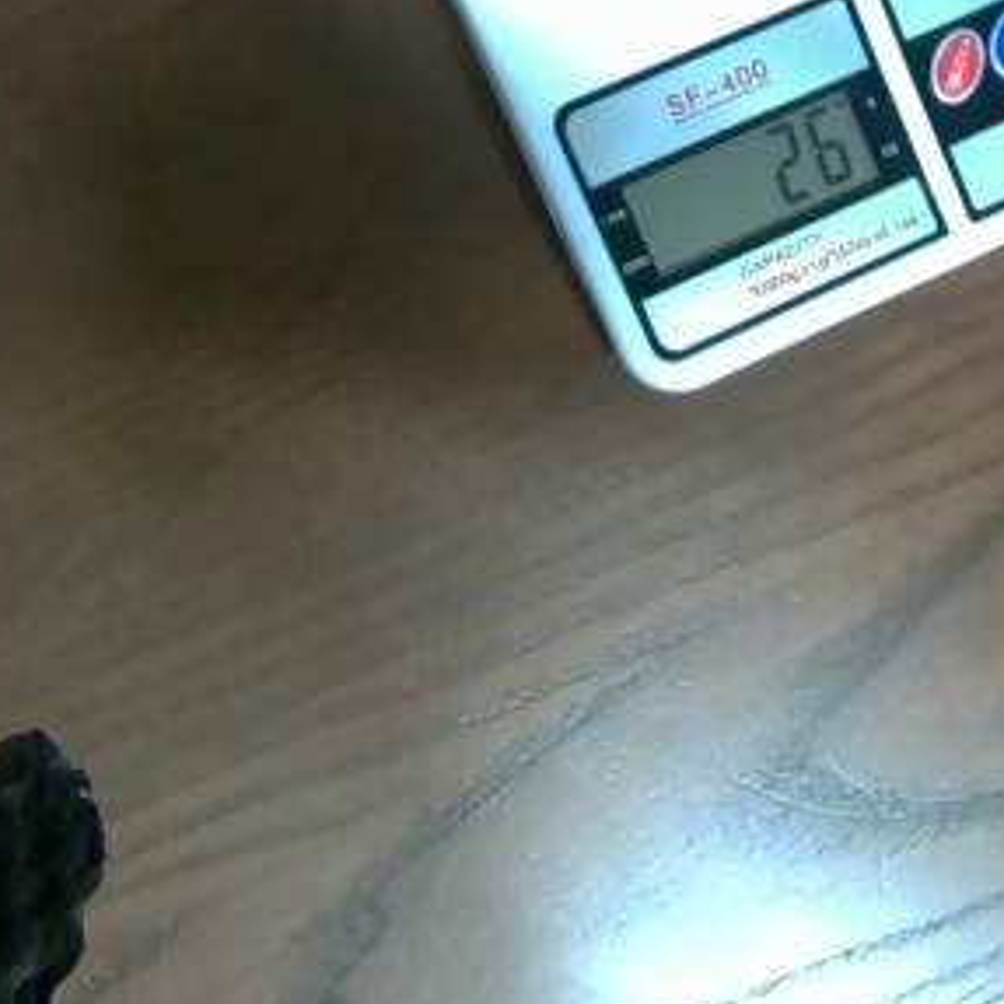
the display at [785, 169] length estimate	5.1 cm
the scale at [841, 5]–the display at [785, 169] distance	3.6 cm
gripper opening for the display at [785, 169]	2.0 cm
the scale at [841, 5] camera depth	23.3 cm
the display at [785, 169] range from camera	23.2 cm
